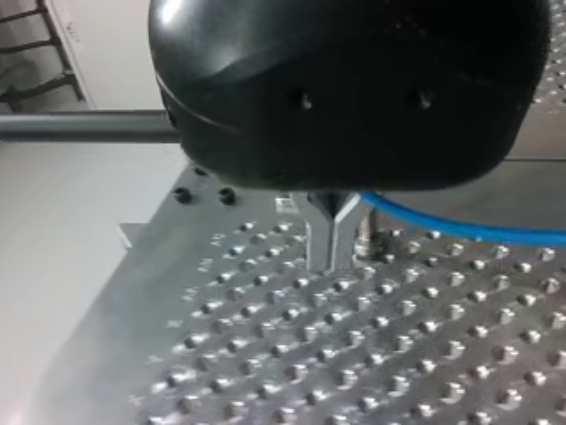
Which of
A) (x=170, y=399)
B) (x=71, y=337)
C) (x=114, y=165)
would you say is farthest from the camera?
(x=114, y=165)

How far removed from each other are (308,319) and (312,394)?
3.8 centimetres

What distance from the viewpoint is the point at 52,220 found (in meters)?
1.608

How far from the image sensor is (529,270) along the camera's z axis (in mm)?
245

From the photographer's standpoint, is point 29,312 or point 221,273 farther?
point 29,312

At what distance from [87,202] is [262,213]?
1.461m

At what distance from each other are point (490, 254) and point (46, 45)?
213.0 centimetres

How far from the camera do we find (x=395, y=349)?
221 mm

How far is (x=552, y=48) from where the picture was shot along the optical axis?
41.8 cm

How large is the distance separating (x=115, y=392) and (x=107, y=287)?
2.66 inches

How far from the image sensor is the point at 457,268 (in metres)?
0.252

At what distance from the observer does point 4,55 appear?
2.045 meters

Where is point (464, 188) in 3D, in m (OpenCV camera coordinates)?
(0.101, -0.013, 0.299)

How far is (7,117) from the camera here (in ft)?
1.739

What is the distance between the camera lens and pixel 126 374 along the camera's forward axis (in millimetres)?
231

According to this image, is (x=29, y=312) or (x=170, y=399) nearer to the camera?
(x=170, y=399)

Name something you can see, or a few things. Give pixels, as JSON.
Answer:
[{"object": "blue cable", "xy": [508, 234]}]

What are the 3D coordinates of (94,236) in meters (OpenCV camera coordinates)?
(-0.529, 0.067, 1.519)
